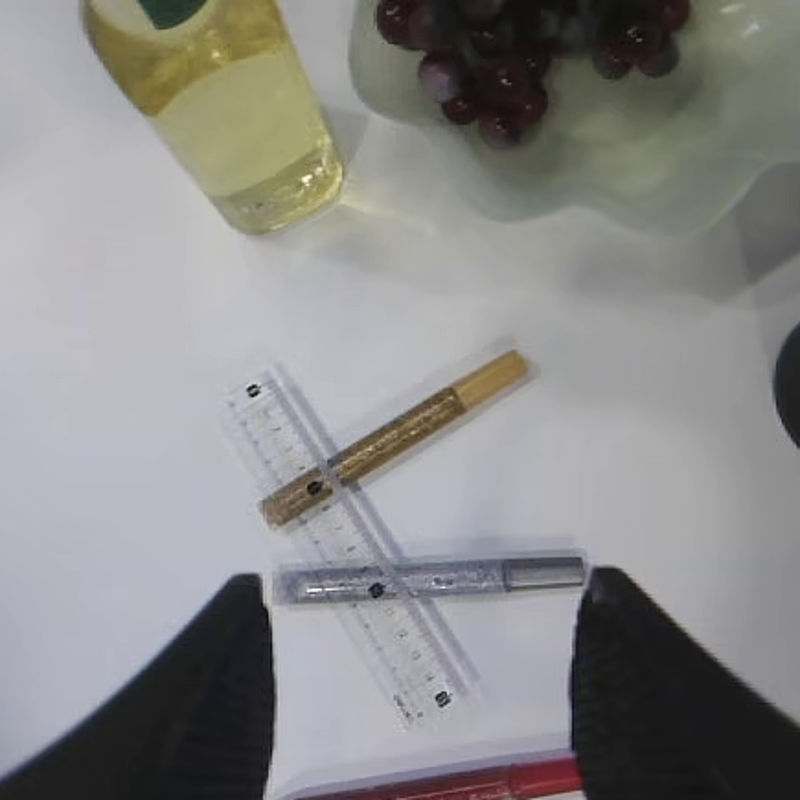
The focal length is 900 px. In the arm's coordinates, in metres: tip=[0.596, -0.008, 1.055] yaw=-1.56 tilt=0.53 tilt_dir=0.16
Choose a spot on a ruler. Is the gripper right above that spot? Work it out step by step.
Ruler: at (359, 552)
Going straight down, the gripper lands at: (460, 527)
Offset right in the picture ≈ -0.043 m
Offset up in the picture ≈ -0.010 m
Picture right, in the arm's axes = (cos(yaw), sin(yaw)) = (cos(-1.56), sin(-1.56)) = (0.011, -1.000)
Picture up, in the arm's axes = (-sin(yaw), cos(yaw)) = (1.000, 0.011)
Move = offset right × picture right + offset up × picture up = -0.043 × (0.011, -1.000) + (-0.010) × (1.000, 0.011) = (-0.010, 0.043) m
Target = tip + move = (0.596, -0.008) + (-0.010, 0.043) = (0.586, 0.035) m
Distance to move = √((-0.010)² + 0.043²) = 0.044 m
Lined up (within 0.02 m)? 0.044 ≥ 0.02, so no
